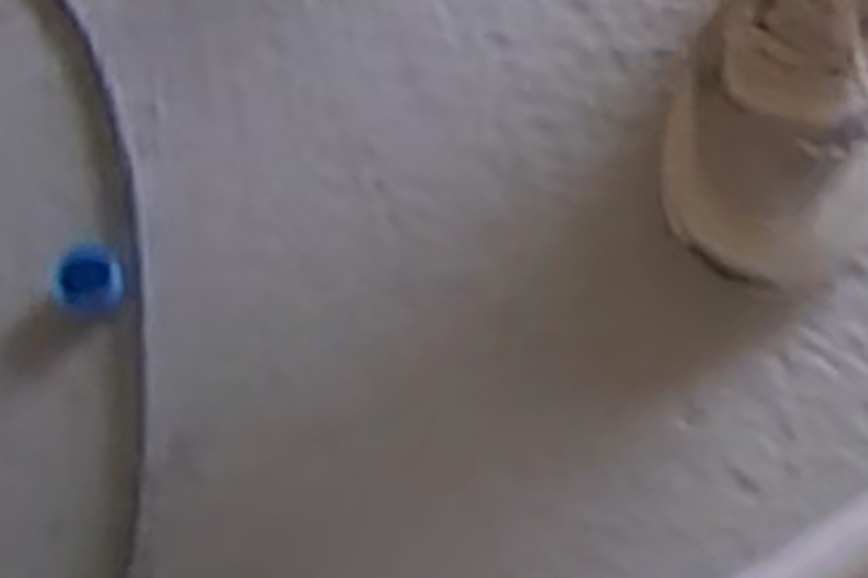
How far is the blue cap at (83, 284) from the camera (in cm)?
76.7
